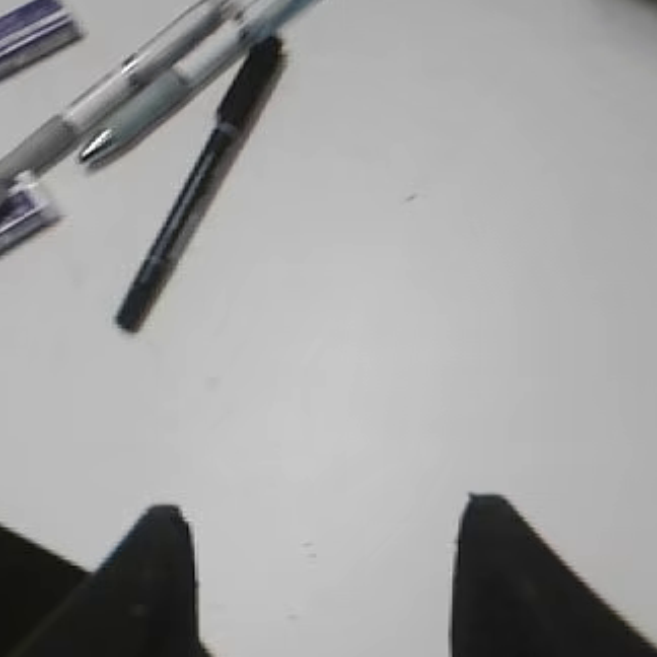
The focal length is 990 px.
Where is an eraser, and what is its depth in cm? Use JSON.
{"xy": [41, 25], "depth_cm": 40.4}
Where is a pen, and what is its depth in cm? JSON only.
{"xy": [262, 65], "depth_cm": 39.1}
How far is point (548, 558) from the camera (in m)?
0.102
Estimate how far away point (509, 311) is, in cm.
34.5
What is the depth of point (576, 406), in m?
0.329
